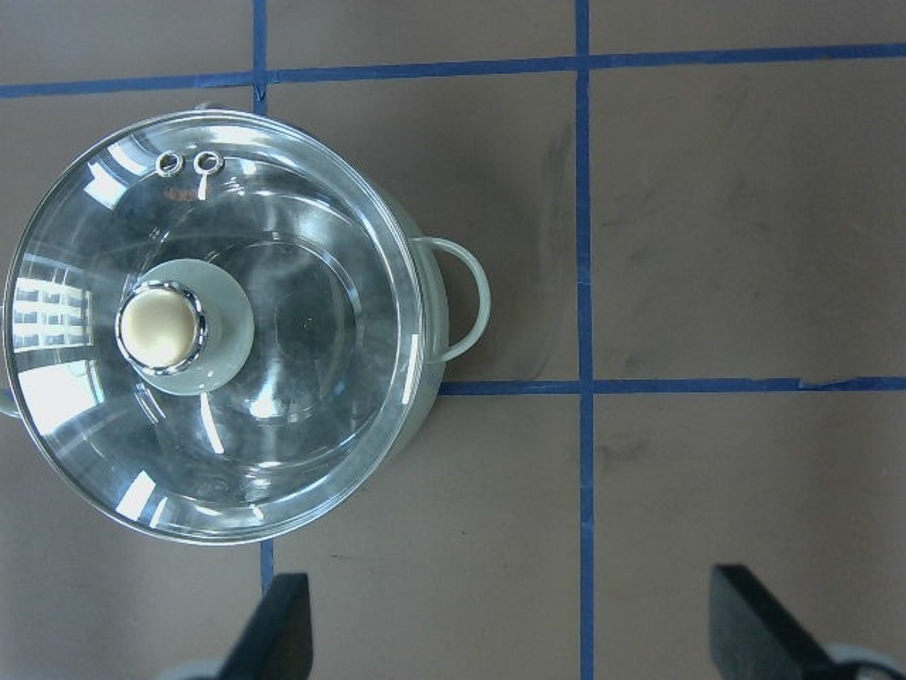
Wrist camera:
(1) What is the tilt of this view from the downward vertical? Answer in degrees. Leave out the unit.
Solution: 5
